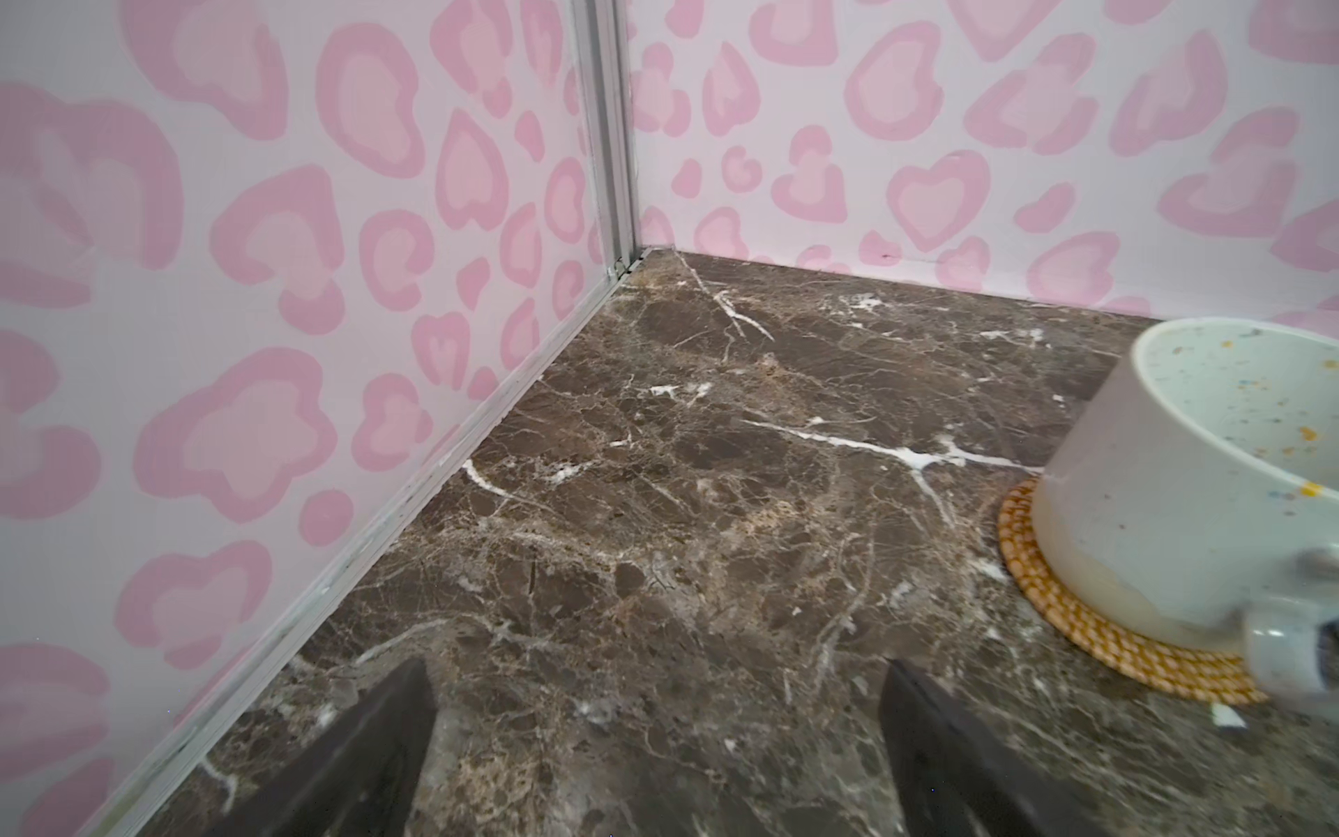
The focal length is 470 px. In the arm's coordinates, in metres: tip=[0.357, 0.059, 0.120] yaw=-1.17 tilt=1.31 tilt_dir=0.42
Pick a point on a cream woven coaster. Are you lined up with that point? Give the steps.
Cream woven coaster: at (1201, 675)
Where the gripper would land if lowered straight down: (665, 818)
Gap right in the picture ~ 0.213 m
Gap up in the picture ~ 0.037 m
Picture right, in the arm's axes = (cos(yaw), sin(yaw)) = (cos(-1.17), sin(-1.17)) = (0.390, -0.921)
Picture up, in the arm's axes = (-sin(yaw), cos(yaw)) = (0.921, 0.390)
Move = gap right * picture right + gap up * picture up = 0.213 * (0.390, -0.921) + 0.037 * (0.921, 0.390) = (0.117, -0.182) m
Goal = tip + move = (0.357, 0.059) + (0.117, -0.182) = (0.474, -0.123) m
Distance to move = sqrt(0.117**2 + (-0.182)**2) = 0.216 m
Lined up (within 0.02 m)? 0.216 >= 0.02, so no
